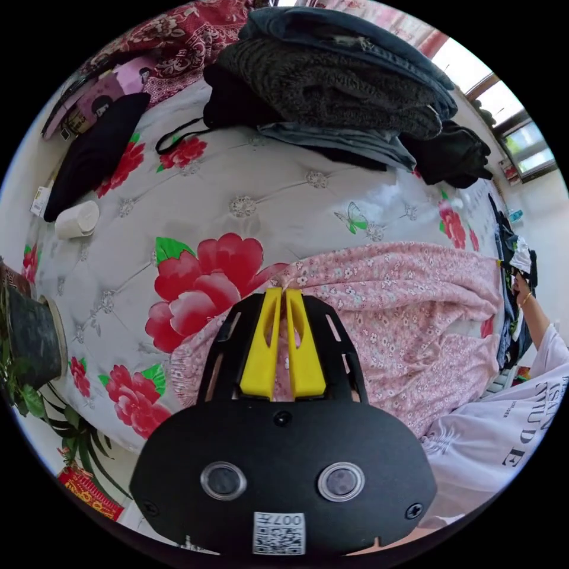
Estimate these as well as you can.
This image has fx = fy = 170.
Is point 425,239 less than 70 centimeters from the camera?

Yes.

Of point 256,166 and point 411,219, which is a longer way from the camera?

point 411,219

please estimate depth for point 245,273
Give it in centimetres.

20.2

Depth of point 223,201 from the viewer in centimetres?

20.3

